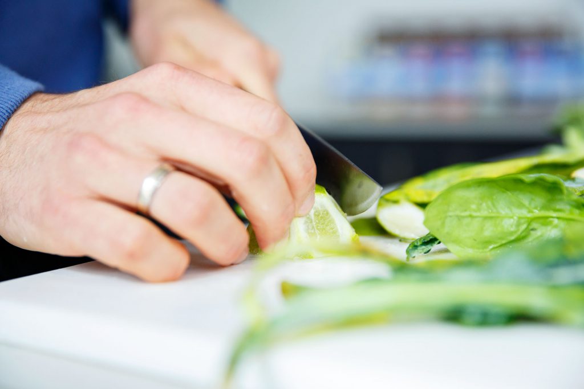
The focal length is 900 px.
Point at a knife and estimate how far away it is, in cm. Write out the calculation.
Pixel: (341, 175)
Opposite edges: (296, 124), (368, 208)
Apparent size = √((368 − 296)² + (208 − 124)²) = 111 px
Physical size ≈ 5.3 cm
Depth = focal length × physical size / apparent size = 900 × 5.3 / 111 = 43.0 cm
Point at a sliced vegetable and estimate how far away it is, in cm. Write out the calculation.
Pixel: (313, 229)
Opposite edges: (252, 253), (345, 216)
Apparent size = √((345 − 252)² + (253 − 216)²) = 100 px
Physical size ≈ 4.5 cm
Depth = focal length × physical size / apparent size = 900 × 4.5 / 100 = 40.5 cm
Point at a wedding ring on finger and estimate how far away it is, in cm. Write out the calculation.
Pixel: (152, 187)
Opposite edges: (138, 212), (166, 163)
Apparent size = √((166 − 138)² + (212 − 163)²) = 56 px
Physical size ≈ 2.2 cm
Depth = focal length × physical size / apparent size = 900 × 2.2 / 56 = 35.4 cm
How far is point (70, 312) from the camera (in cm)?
32.0
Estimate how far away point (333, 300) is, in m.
0.273
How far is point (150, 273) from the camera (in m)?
0.351
